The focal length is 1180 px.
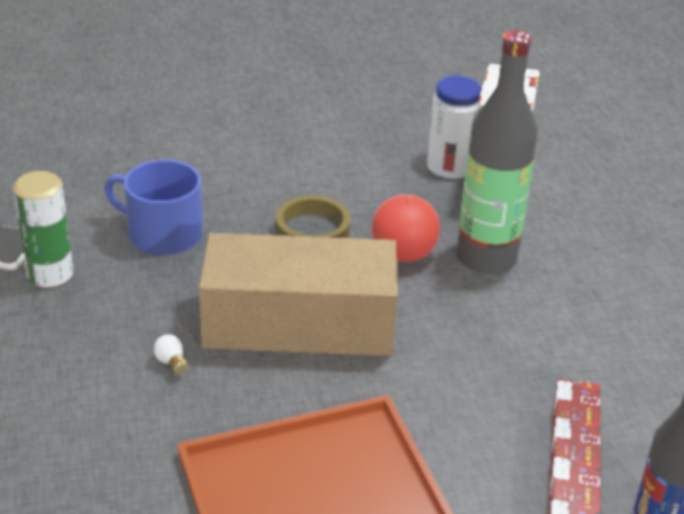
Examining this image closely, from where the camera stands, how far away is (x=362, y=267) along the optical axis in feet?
4.257

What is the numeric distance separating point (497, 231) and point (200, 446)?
445 mm

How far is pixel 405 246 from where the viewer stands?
4.607ft

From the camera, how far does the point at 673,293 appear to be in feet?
4.658

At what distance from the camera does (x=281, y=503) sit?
3.746 feet

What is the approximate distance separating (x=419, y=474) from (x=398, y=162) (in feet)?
1.845

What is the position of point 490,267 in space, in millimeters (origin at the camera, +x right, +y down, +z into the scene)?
(179, 12, 1430)

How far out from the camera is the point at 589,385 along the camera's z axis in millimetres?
1232

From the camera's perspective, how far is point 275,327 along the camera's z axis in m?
1.293

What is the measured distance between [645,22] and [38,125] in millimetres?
1017

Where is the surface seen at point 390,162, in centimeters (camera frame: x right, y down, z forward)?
(6.6, -12.9, 162.1)

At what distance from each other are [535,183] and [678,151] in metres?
0.233

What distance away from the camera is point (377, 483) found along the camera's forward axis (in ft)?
3.826

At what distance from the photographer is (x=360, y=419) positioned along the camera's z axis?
1233 mm

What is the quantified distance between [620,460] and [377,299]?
0.298 m

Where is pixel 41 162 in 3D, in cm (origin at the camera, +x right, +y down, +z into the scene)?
(-40.5, -12.7, 159.0)

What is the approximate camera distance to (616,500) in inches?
45.83
